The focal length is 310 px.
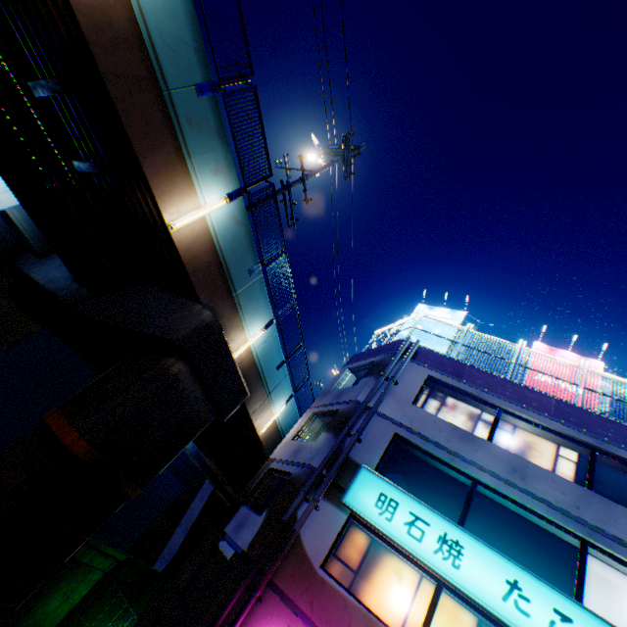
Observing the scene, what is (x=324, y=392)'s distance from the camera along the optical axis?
1552 centimetres

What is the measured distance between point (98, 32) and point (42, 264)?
10.5m

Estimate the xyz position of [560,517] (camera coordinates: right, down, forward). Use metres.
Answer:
(6.86, 5.67, 8.70)

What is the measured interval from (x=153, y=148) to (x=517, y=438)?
14.1 meters

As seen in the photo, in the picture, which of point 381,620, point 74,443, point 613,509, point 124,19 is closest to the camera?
point 124,19

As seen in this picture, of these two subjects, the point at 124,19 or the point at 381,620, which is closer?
the point at 124,19

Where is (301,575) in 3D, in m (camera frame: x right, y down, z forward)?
(-0.33, 6.99, 8.36)

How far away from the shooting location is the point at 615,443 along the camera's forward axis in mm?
10008

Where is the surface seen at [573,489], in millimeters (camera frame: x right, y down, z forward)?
(7616, 5149, 9180)

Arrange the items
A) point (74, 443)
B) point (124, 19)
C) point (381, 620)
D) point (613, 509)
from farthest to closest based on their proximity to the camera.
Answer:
point (613, 509), point (381, 620), point (74, 443), point (124, 19)

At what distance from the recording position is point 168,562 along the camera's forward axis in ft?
105

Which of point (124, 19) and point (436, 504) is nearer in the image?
point (124, 19)

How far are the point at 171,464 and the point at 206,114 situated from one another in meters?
50.7

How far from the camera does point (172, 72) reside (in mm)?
6855

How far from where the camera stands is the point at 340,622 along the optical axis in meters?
7.61

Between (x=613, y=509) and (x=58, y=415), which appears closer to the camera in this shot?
(x=58, y=415)

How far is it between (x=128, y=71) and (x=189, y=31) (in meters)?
1.75

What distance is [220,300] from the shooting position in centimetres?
1009

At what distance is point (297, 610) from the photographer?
309 inches

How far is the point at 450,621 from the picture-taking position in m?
7.85

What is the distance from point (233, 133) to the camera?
8.33m

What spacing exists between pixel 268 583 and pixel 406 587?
12.1 feet

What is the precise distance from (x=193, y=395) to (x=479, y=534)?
368 inches
